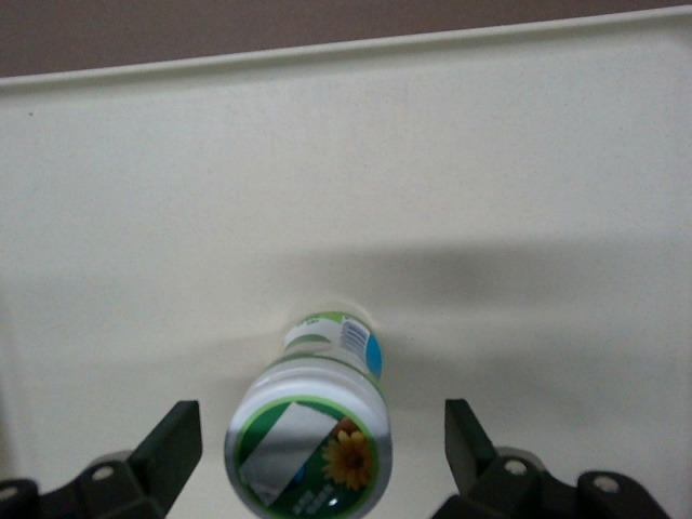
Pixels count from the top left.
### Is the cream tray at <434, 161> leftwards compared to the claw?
No

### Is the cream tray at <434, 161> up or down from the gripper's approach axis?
up

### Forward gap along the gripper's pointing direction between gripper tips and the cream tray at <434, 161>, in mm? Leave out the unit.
56

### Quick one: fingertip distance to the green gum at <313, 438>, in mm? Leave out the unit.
25

